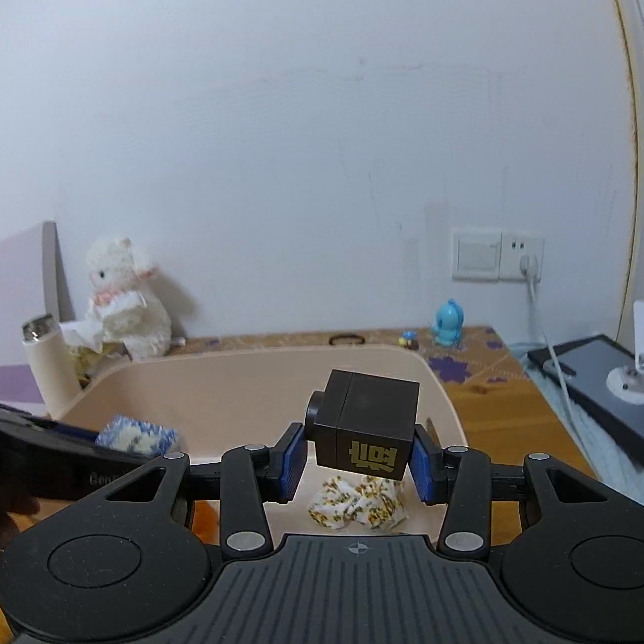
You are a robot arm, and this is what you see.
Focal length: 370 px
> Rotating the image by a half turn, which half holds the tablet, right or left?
left
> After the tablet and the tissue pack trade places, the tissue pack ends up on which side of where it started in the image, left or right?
right
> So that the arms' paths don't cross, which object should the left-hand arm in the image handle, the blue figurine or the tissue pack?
the tissue pack
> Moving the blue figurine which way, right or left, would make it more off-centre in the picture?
right
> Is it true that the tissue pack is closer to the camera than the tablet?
yes
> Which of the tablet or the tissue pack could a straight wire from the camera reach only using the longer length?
the tablet
